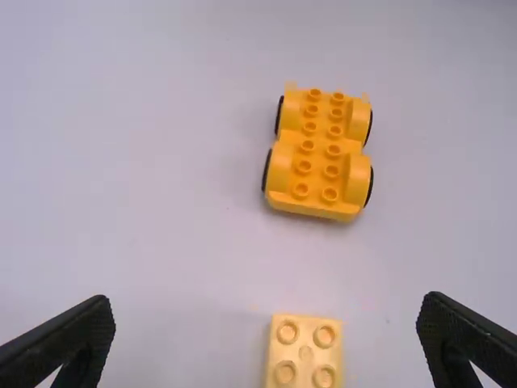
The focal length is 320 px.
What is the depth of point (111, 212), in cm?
18.9
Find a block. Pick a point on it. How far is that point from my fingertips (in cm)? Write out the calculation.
Where the fingertips would meet: pixel (267, 311), depth ~ 9.5 cm
Block: pixel (305, 352), depth ~ 13.7 cm
Ahead = object depth - fingertip depth = 13.7 - 9.5 = 4.2 cm
Right of the fingertips ~ 1.7 cm
Down from the fingertips ~ 3.3 cm
Straight-line distance = sqrt(ahead**2 + right**2 + down**2) = sqrt(4.2**2 + 1.7**2 + 3.3**2) = 5.6 cm
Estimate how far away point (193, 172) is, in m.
0.21
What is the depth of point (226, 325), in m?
0.16
